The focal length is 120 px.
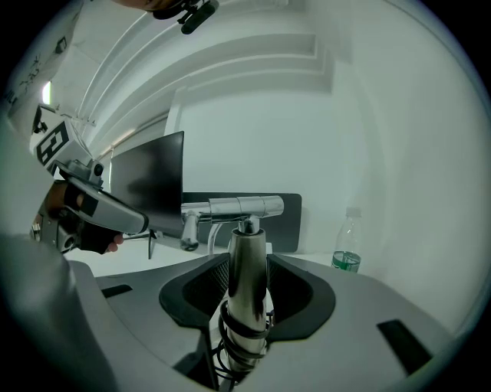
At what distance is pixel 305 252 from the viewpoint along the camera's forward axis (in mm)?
443

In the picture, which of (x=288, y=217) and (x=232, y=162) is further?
(x=232, y=162)

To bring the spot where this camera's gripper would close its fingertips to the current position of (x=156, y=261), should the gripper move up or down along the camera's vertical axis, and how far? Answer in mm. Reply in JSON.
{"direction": "down", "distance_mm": 194}

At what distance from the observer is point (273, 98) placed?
1.558 ft

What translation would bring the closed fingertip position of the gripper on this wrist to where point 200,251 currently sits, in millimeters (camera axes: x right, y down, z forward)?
(-191, 184, 343)

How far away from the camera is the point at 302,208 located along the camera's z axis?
0.456 metres

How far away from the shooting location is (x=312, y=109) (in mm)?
440

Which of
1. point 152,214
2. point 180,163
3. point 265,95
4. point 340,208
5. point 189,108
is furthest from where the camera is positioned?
point 189,108

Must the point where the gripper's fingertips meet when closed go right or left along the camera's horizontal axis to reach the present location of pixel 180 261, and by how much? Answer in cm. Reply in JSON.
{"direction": "left", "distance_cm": 23.6}

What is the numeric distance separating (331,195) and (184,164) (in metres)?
0.739

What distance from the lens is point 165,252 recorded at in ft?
1.309

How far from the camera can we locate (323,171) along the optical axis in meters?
0.438

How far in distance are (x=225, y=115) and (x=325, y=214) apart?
0.677 metres

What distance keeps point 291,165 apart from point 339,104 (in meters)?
0.414

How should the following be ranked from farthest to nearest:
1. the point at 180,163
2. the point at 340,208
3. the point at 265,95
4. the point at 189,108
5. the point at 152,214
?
the point at 189,108
the point at 265,95
the point at 340,208
the point at 152,214
the point at 180,163

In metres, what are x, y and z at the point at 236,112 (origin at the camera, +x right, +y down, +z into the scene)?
(-0.048, -0.424, 0.513)

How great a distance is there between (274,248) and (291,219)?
13.8 cm

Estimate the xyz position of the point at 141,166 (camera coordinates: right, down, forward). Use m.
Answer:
(-0.431, -0.120, 0.375)

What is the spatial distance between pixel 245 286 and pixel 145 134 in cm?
156.0

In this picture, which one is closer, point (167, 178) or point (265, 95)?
point (167, 178)

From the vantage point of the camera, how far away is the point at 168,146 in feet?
1.136

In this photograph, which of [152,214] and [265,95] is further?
[265,95]

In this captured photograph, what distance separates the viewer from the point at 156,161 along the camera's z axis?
360 millimetres

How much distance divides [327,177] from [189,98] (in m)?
0.907

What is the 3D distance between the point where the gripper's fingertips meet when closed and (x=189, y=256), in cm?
41.4

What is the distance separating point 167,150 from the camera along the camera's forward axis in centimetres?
34.8

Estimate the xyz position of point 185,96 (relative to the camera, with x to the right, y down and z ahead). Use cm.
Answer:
(-41.0, -67.1, 58.3)
